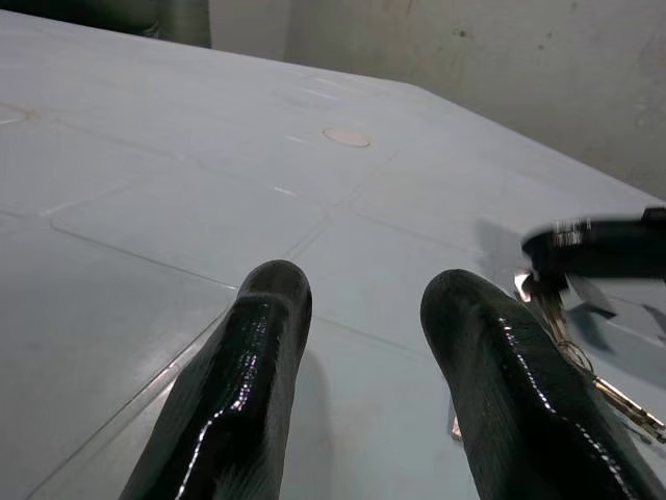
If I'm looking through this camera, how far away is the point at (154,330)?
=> The camera is 0.154 m from the point at (154,330).
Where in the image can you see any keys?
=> (559,319)
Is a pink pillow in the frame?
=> nope
